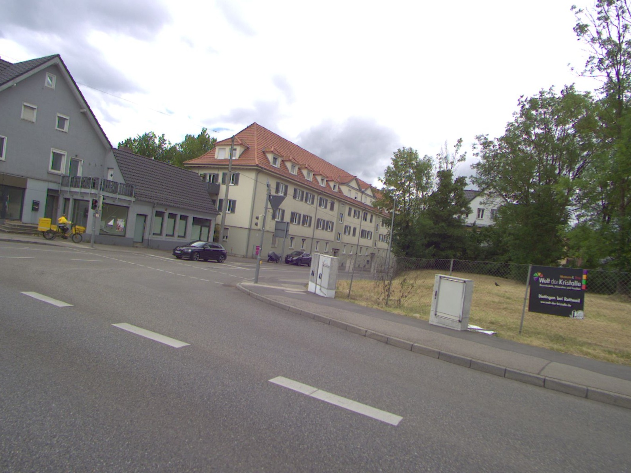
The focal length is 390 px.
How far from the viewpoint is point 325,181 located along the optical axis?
55.5m

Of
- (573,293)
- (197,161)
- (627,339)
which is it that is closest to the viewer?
(573,293)

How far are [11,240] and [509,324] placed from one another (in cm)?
2243

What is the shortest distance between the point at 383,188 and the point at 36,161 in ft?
91.9

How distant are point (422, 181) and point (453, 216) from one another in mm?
7966

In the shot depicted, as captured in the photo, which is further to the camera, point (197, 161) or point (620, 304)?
point (197, 161)

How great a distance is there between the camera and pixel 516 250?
37.9 meters

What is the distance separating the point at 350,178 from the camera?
6345cm

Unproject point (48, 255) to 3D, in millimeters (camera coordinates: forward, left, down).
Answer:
(16149, 11349, 762)

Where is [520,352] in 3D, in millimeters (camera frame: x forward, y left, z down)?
(7119, -3703, 2024)

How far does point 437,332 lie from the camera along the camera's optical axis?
816cm

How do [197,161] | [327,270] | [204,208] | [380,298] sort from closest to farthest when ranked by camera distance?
[380,298]
[327,270]
[204,208]
[197,161]

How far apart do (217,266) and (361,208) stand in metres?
43.5

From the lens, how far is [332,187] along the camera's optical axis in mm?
57413

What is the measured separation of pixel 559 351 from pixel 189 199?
3143 centimetres

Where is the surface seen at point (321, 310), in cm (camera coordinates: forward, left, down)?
(950, -13, 173)

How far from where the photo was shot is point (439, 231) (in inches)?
1475

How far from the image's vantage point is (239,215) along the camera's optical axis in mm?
41145

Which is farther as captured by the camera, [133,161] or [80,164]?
[133,161]

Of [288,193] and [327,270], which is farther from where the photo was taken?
[288,193]

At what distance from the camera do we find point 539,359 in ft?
22.1

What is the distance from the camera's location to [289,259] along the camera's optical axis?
43.8m

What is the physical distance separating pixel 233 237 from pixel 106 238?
1570cm
